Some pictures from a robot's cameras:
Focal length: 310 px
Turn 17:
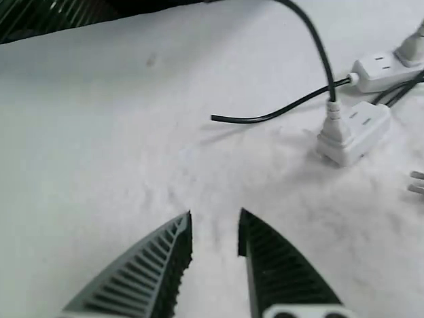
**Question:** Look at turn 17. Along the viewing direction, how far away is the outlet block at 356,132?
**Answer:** 21.9 centimetres

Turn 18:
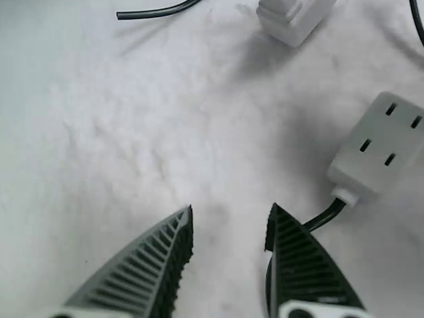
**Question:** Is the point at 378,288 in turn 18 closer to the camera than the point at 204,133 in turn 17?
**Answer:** Yes

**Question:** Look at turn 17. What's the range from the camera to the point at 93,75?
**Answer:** 38.0 centimetres

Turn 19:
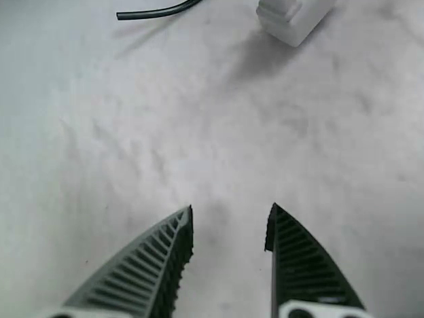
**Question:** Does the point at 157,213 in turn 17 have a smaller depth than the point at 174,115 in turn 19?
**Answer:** No

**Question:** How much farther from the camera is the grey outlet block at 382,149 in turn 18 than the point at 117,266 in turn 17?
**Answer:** 4.5 centimetres

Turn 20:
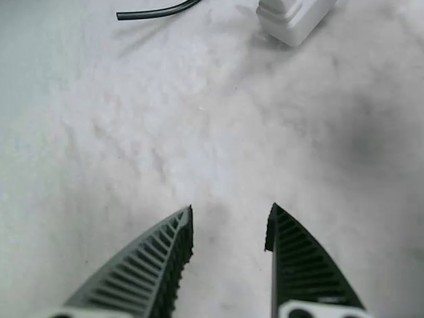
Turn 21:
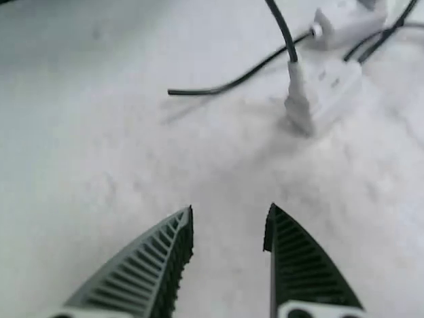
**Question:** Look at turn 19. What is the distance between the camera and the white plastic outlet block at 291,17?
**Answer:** 16.2 centimetres

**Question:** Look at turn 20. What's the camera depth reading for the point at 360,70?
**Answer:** 17.0 centimetres

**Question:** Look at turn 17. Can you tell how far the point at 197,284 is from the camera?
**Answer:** 20.9 centimetres

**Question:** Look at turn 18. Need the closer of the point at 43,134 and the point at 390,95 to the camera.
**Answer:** The point at 390,95

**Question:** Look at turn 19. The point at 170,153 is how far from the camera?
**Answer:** 18.6 centimetres

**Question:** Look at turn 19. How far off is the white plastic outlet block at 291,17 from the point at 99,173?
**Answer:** 14.5 centimetres

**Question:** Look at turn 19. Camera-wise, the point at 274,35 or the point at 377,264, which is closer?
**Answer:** The point at 377,264

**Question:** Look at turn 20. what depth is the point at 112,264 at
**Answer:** 9.2 centimetres

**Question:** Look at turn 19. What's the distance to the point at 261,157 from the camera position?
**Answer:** 17.1 centimetres

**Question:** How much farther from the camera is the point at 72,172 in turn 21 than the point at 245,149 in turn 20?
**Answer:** 8.2 centimetres

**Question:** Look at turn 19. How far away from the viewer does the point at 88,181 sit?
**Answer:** 19.5 centimetres

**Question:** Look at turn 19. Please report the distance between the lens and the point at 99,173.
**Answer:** 19.5 centimetres

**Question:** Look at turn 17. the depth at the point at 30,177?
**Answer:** 30.4 centimetres

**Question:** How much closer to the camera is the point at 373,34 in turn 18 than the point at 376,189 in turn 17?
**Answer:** 4.4 centimetres

